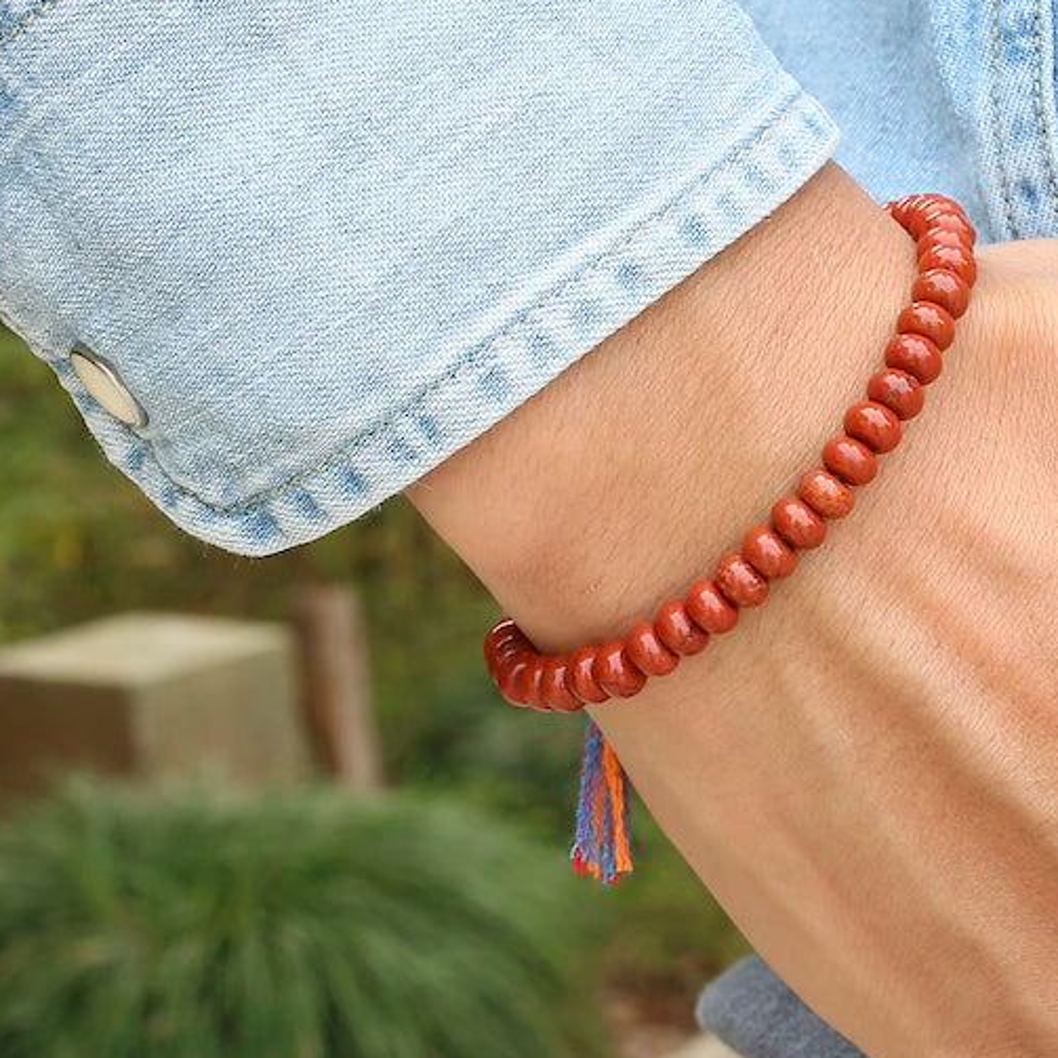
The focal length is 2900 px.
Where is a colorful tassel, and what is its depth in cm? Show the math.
Location: (602, 812)
Edges: (594, 722), (606, 884)
Span in pixels = sqrt((606 - 594)**2 + (884 - 722)**2) = 162 px
True span ~ 2.0 cm
Distance from the camera = focal length * true span / span in pixels = 2900 * 2.0 / 162 = 35.8 cm
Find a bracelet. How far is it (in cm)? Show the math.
Location: (760, 547)
Edges: (577, 869), (974, 238)
Span in pixels = sqrt((974 - 577)**2 + (869 - 238)**2) = 745 px
True span ~ 8.2 cm
Distance from the camera = focal length * true span / span in pixels = 2900 * 8.2 / 745 = 31.9 cm
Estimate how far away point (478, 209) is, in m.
0.311
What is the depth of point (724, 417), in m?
0.319
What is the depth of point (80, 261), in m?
0.307
